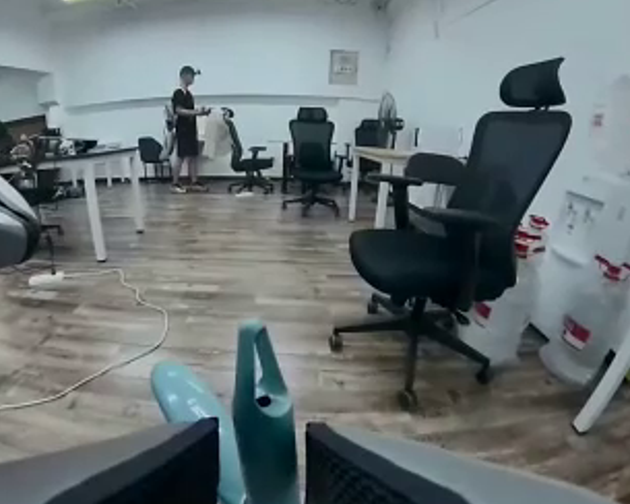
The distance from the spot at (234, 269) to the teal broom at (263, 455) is 6 feet.
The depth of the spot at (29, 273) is 5 feet.
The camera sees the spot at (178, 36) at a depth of 13 feet.
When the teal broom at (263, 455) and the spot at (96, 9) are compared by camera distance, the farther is the spot at (96, 9).
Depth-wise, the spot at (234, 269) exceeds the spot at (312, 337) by 2 feet.
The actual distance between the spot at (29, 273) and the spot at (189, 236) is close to 4 feet.
